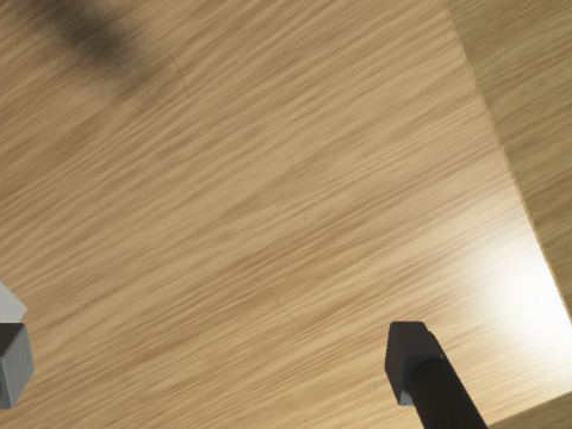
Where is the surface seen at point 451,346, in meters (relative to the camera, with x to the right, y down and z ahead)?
(0.081, 0.065, 0.252)

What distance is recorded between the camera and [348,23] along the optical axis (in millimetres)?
182

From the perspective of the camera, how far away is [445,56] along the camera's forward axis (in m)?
0.191

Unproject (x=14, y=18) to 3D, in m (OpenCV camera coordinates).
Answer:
(-0.095, -0.068, 0.171)

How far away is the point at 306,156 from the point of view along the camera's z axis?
7.98 inches

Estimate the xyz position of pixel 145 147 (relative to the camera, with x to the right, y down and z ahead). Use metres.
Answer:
(-0.055, -0.026, 0.195)

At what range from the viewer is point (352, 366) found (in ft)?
0.830

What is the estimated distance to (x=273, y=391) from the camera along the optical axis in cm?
25.6

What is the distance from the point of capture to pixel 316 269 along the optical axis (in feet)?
0.743

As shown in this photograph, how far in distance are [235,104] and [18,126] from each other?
8.3 cm

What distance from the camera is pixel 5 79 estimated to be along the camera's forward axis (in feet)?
0.588

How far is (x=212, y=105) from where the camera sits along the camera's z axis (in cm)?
19.0

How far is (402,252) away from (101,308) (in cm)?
13.8

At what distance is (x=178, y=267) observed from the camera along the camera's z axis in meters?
0.220

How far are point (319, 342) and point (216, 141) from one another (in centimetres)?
11.2

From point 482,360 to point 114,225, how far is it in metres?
0.189

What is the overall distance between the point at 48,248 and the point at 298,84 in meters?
0.126
